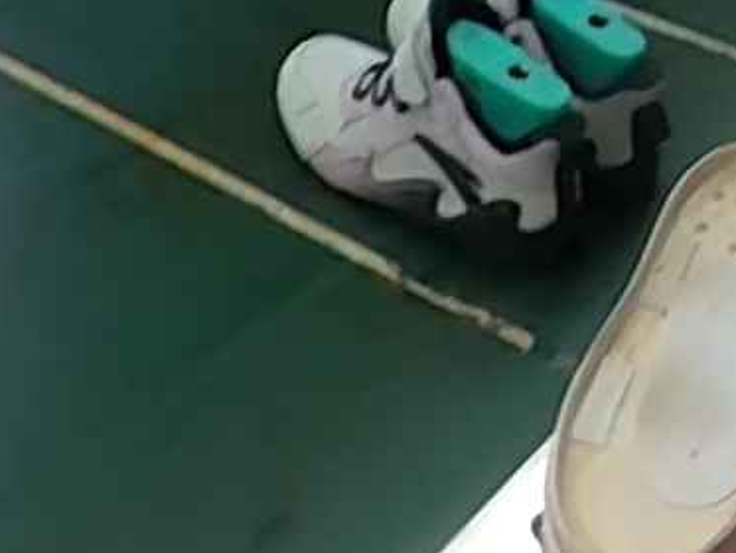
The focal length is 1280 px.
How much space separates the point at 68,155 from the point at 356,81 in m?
0.193

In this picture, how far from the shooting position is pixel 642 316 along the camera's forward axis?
1.947 feet

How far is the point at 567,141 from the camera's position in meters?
0.674

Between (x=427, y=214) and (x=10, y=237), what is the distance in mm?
247

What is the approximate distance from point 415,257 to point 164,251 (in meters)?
0.146

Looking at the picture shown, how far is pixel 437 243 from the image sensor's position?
748mm

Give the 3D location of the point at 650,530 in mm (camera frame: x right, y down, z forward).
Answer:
(114, 102, 504)

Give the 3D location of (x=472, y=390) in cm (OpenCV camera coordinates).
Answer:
(5.6, 6.1, 68.2)

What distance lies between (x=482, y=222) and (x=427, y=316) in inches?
2.44

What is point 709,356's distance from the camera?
56.6cm

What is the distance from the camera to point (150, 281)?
2.449ft

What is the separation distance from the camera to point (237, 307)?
0.727 meters

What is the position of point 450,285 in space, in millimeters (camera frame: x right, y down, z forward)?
(49, 5, 745)

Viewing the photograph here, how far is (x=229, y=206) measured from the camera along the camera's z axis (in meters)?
0.783

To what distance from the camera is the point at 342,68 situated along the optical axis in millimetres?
804

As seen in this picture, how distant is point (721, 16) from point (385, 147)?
20.92 inches

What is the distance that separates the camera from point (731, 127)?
0.893 metres

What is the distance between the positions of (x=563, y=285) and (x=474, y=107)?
0.111m
